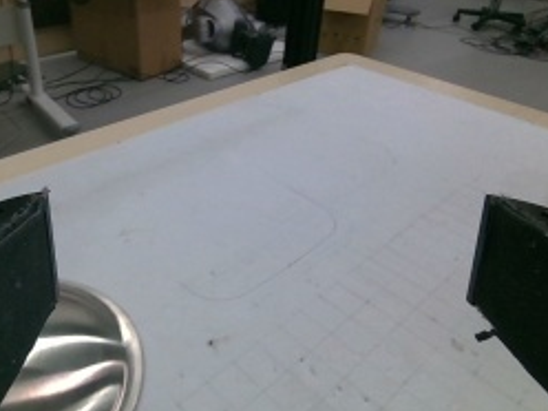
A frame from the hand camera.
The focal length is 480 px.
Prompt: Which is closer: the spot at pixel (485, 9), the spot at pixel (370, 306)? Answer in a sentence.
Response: Of the spot at pixel (485, 9) and the spot at pixel (370, 306), the shallower in depth is the spot at pixel (370, 306).

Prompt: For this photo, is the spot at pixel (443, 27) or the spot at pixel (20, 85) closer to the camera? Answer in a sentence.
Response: Measured from the camera, the closer of the spot at pixel (443, 27) and the spot at pixel (20, 85) is the spot at pixel (20, 85).

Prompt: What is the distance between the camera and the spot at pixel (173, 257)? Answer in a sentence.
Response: The camera sees the spot at pixel (173, 257) at a depth of 0.34 m.

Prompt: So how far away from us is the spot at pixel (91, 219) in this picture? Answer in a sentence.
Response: The camera is separated from the spot at pixel (91, 219) by 0.36 m.

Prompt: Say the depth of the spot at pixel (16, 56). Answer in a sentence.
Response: Looking through the camera, the spot at pixel (16, 56) is about 2.06 m away.

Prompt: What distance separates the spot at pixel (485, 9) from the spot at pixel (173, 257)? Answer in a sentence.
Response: The distance separating the spot at pixel (485, 9) and the spot at pixel (173, 257) is roughly 3.73 m.

